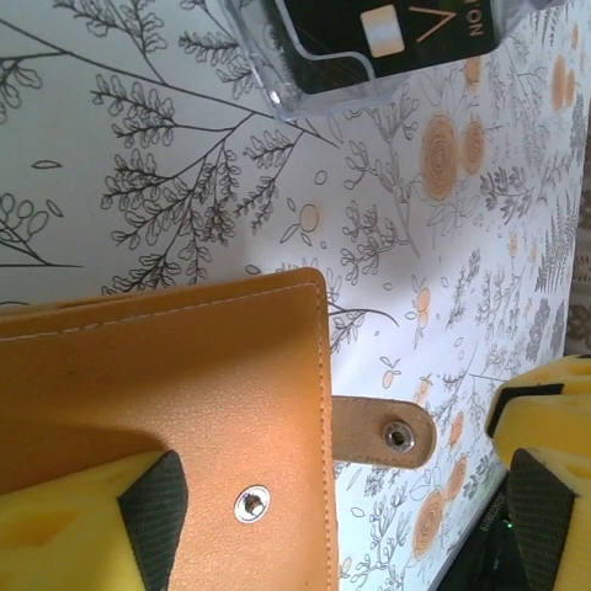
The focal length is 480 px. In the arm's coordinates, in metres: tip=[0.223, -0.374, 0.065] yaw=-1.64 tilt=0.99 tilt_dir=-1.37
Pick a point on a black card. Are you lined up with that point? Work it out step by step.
Black card: pixel (394, 26)
Going straight down, the gripper lands at: (251, 435)
Error right in the image ≈ 0.043 m
Error up in the image ≈ 0.092 m
Image right, in the arm's axes = (cos(yaw), sin(yaw)) = (cos(-1.64), sin(-1.64)) = (-0.069, -0.998)
Image up, in the arm's axes = (-sin(yaw), cos(yaw)) = (0.998, -0.069)
Move = error right × image right + error up × image up = 0.043 × (-0.069, -0.998) + 0.092 × (0.998, -0.069) = (0.089, -0.049) m
New position = tip + move = (0.223, -0.374) + (0.089, -0.049) = (0.312, -0.423) m
Length of the move = √(0.089² + (-0.049)²) = 0.102 m
Lined up (within 0.02 m)? 0.102 ≥ 0.02, so no
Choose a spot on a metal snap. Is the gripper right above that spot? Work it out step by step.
Metal snap: pixel (253, 502)
Going straight down, the gripper lands at: (251, 435)
Error right in the image ≈ -0.001 m
Error up in the image ≈ -0.017 m
Image right, in the arm's axes = (cos(yaw), sin(yaw)) = (cos(-1.64), sin(-1.64)) = (-0.069, -0.998)
Image up, in the arm's axes = (-sin(yaw), cos(yaw)) = (0.998, -0.069)
Move = error right × image right + error up × image up = -0.001 × (-0.069, -0.998) + (-0.017) × (0.998, -0.069) = (-0.017, 0.002) m
New position = tip + move = (0.223, -0.374) + (-0.017, 0.002) = (0.206, -0.372) m
Length of the move = √((-0.017)² + 0.002²) = 0.017 m
Lined up (within 0.02 m)? 0.017 < 0.02, so yes
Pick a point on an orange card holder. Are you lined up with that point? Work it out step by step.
Orange card holder: pixel (148, 394)
Going straight down, the gripper lands at: (251, 435)
Error right in the image ≈ -0.021 m
Error up in the image ≈ 0.018 m
Image right, in the arm's axes = (cos(yaw), sin(yaw)) = (cos(-1.64), sin(-1.64)) = (-0.069, -0.998)
Image up, in the arm's axes = (-sin(yaw), cos(yaw)) = (0.998, -0.069)
Move = error right × image right + error up × image up = -0.021 × (-0.069, -0.998) + 0.018 × (0.998, -0.069) = (0.019, 0.020) m
New position = tip + move = (0.223, -0.374) + (0.019, 0.020) = (0.242, -0.354) m
Length of the move = √(0.019² + 0.020²) = 0.028 m
Lined up (within 0.02 m)? 0.028 ≥ 0.02, so no
